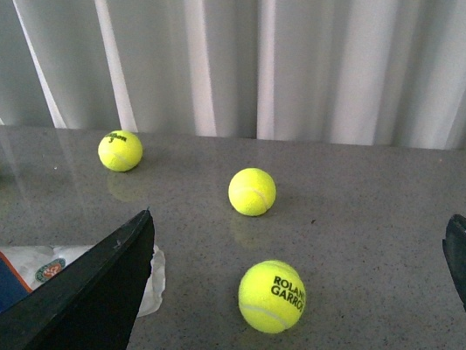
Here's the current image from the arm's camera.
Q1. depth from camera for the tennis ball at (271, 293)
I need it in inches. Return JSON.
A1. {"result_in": 12.7}

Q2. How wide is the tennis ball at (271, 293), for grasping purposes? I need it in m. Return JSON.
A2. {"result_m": 0.065}

